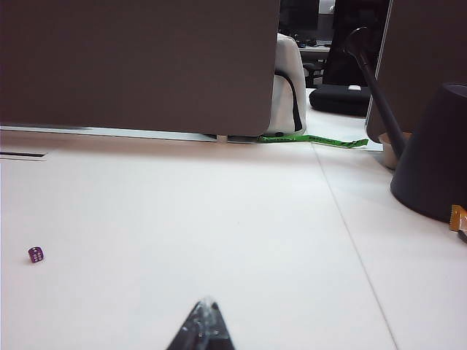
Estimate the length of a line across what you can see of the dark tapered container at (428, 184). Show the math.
True size ≈ 16.1 cm
Edges: (429, 103), (429, 216)
Size in pixels = 216 - 103 = 113 px
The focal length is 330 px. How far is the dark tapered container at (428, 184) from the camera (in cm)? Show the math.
Distance from the camera = focal length · true size / size in pixels = 330 · 16.1 / 113 = 47.0 cm
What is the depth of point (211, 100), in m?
0.675
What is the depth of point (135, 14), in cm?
61.3
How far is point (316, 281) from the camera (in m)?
0.348
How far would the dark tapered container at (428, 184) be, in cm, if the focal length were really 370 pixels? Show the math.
Distance from the camera = focal length · true size / size in pixels = 370 · 16.1 / 113 = 52.7 cm
